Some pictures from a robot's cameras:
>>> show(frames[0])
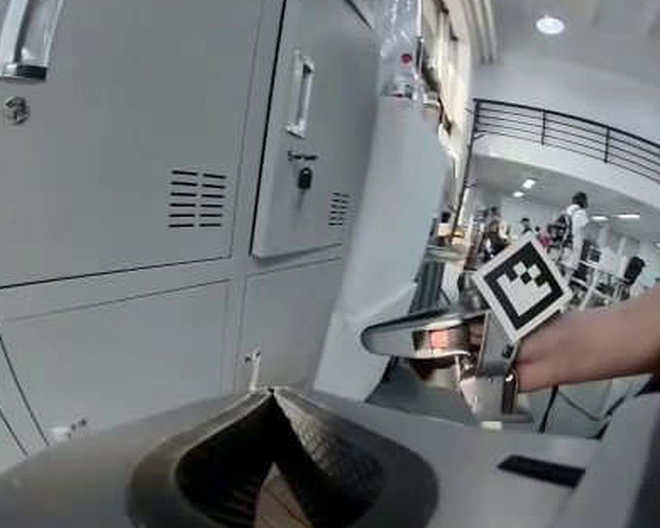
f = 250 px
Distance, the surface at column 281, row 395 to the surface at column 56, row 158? approximately 233 millimeters
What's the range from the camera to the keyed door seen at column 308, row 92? approximately 313 millimeters
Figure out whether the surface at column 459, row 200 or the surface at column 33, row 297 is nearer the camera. the surface at column 33, row 297
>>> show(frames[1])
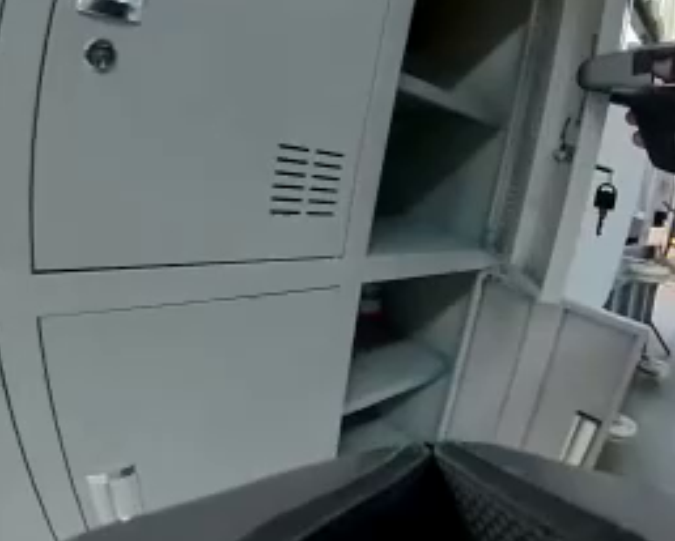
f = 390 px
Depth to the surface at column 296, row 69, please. approximately 303 millimeters
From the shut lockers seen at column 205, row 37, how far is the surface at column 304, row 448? approximately 426 millimeters
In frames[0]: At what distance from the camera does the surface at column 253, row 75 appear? approximately 249 millimeters
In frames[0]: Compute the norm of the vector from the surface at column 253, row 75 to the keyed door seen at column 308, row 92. approximately 88 millimeters
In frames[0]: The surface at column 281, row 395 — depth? approximately 96 millimeters
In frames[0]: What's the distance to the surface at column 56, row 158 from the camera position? approximately 116 millimeters
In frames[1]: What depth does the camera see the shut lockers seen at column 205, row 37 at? approximately 257 millimeters
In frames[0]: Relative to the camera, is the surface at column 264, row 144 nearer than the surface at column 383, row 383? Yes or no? yes
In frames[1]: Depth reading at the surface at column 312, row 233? approximately 367 millimeters
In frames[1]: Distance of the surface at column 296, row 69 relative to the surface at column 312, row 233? approximately 145 millimeters
